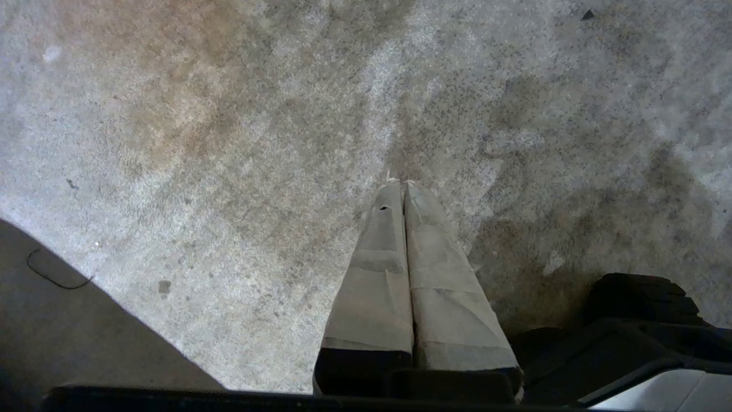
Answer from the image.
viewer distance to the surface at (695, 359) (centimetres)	27.9
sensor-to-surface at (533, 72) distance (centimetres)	46.7
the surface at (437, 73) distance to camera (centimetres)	47.1
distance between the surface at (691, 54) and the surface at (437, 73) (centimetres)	31.6
